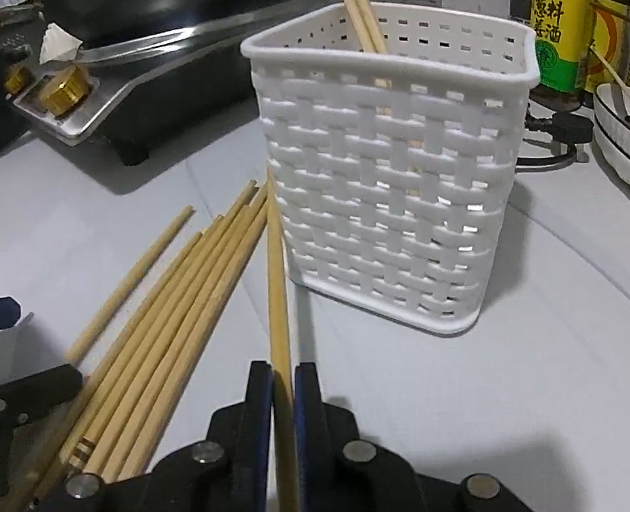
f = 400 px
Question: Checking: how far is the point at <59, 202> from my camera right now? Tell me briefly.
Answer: Roughly 0.283 metres from the viewpoint.

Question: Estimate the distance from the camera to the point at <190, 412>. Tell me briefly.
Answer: 0.153 metres or so.

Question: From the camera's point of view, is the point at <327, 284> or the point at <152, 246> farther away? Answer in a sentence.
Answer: The point at <152, 246> sits farther back.

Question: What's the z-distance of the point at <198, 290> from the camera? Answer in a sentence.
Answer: The depth is 0.196 metres.

